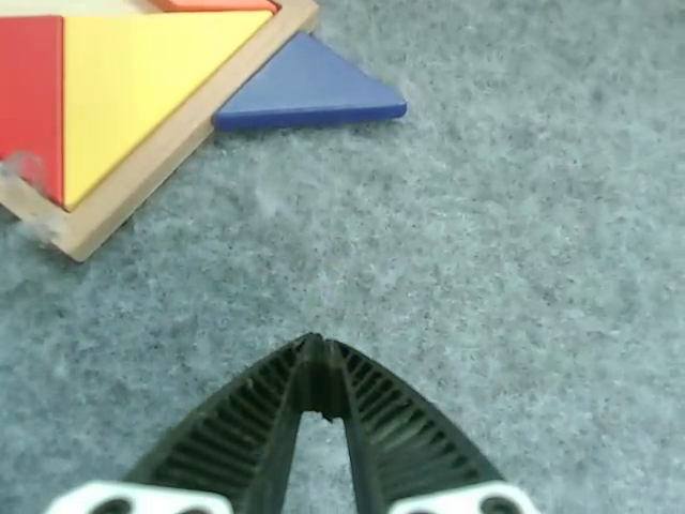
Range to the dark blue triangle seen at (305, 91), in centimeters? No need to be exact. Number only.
17
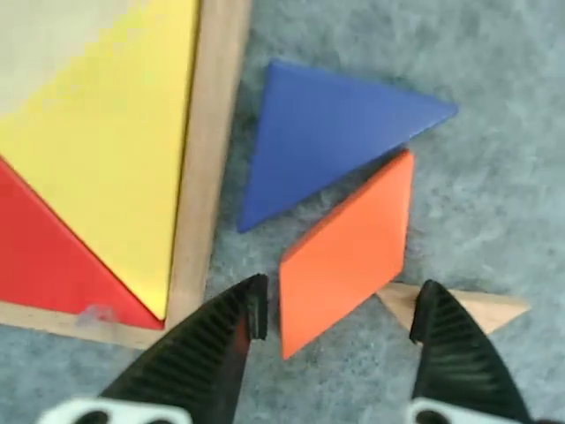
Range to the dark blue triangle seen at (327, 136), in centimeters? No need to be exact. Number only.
10
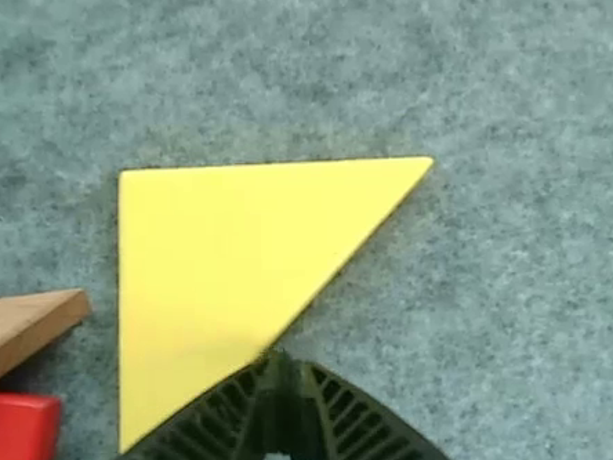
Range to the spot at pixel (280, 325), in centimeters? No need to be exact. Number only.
13
